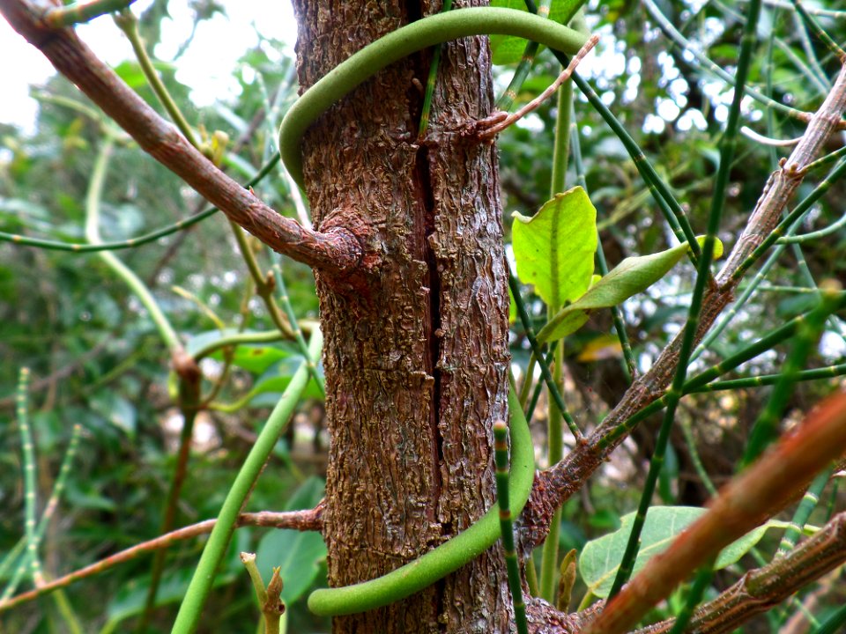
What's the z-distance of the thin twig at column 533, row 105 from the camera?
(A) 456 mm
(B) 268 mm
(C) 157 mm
C

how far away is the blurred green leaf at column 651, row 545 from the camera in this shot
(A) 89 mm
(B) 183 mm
B

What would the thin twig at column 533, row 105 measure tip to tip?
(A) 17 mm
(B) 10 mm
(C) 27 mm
C

